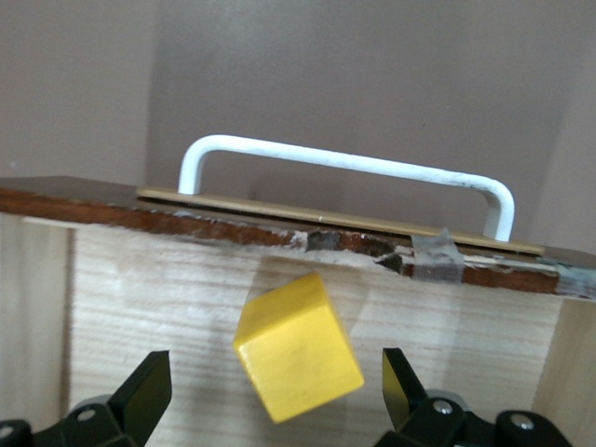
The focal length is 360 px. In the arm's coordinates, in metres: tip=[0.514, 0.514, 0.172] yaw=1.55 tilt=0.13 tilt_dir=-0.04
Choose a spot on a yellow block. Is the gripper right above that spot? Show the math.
Yellow block: pixel (296, 347)
Spot straight below the gripper: (276, 353)
Gap right in the image ≈ 0.010 m
Gap up in the image ≈ 0.003 m
Image right, in the arm's axes = (cos(yaw), sin(yaw)) = (cos(1.55), sin(1.55)) = (0.021, 1.000)
Image up, in the arm's axes = (-sin(yaw), cos(yaw)) = (-1.000, 0.021)
Move = gap right · image right + gap up · image up = 0.010 · (0.021, 1.000) + 0.003 · (-1.000, 0.021) = (-0.003, 0.010) m
Target = tip + move = (0.514, 0.514) + (-0.003, 0.010) = (0.511, 0.524) m
Length of the move = √((-0.003)² + 0.010²) = 0.010 m
Lined up (within 0.02 m)? 0.010 < 0.02, so yes
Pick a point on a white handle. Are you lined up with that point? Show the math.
White handle: pixel (347, 162)
Spot straight below the gripper: (276, 353)
Gap right in the image ≈ 0.034 m
Gap up in the image ≈ 0.085 m
Image right, in the arm's axes = (cos(yaw), sin(yaw)) = (cos(1.55), sin(1.55)) = (0.021, 1.000)
Image up, in the arm's axes = (-sin(yaw), cos(yaw)) = (-1.000, 0.021)
Move = gap right · image right + gap up · image up = 0.034 · (0.021, 1.000) + 0.085 · (-1.000, 0.021) = (-0.084, 0.036) m
Target = tip + move = (0.514, 0.514) + (-0.084, 0.036) = (0.430, 0.550) m
Length of the move = √((-0.084)² + 0.036²) = 0.091 m
Lined up (within 0.02 m)? 0.091 ≥ 0.02, so no
